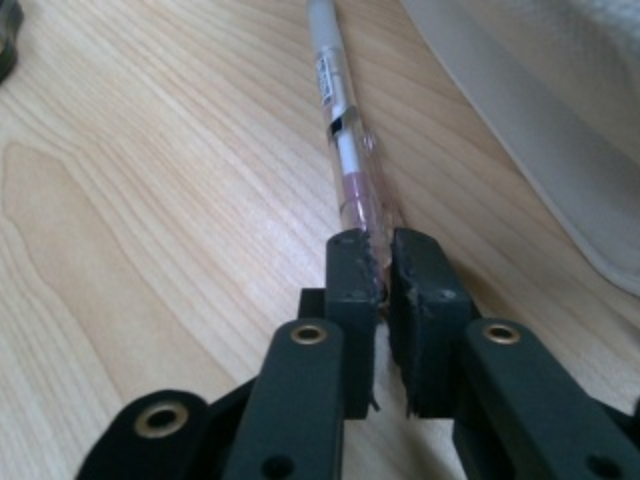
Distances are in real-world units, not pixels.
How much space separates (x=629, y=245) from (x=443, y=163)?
0.058 metres

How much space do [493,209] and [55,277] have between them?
12.7 centimetres

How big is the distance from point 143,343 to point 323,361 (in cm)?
6.7

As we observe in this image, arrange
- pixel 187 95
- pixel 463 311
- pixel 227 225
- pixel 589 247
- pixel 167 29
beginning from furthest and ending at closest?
pixel 167 29, pixel 187 95, pixel 227 225, pixel 589 247, pixel 463 311

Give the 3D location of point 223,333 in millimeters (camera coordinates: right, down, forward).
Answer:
(-25, 24, 113)

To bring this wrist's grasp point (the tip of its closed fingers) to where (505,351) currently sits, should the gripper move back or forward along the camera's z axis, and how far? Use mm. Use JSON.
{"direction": "back", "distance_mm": 46}

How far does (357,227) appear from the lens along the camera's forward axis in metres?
0.100

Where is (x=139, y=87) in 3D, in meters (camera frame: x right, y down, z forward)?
(-0.069, -0.059, 0.169)

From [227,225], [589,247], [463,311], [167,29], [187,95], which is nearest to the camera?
[463,311]

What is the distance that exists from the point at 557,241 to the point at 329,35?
0.111 m

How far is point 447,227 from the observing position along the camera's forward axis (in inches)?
4.81

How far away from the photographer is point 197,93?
0.538 feet

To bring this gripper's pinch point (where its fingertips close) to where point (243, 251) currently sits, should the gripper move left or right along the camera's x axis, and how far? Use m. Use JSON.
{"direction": "left", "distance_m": 0.037}

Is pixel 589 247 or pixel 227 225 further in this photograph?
pixel 227 225

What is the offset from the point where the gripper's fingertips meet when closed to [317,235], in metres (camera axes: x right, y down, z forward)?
(-0.016, -0.010, 0.013)

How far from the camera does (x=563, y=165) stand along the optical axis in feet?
0.349

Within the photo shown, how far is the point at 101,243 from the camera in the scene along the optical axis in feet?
0.432

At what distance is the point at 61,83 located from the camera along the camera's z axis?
0.176 meters

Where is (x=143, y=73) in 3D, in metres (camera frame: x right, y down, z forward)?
(-0.069, -0.066, 0.173)

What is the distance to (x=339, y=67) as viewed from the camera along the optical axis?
6.05 inches

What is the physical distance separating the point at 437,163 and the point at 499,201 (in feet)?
0.074

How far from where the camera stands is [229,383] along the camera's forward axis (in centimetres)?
10.6

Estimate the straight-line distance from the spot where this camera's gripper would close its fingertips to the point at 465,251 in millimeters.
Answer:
26

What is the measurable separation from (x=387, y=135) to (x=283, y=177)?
0.123ft

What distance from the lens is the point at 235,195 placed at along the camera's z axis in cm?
13.6

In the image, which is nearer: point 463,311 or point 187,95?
point 463,311

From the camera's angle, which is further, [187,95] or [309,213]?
[187,95]
